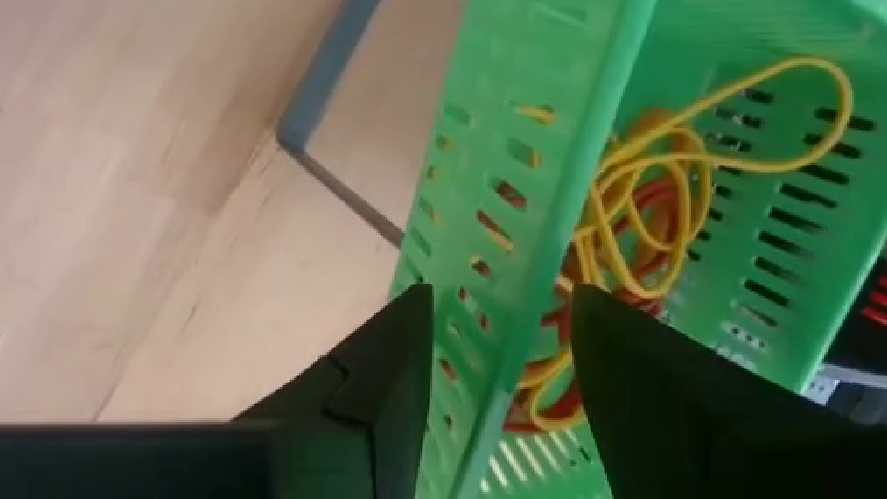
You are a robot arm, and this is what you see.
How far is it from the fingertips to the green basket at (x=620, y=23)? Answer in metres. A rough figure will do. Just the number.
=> 0.05
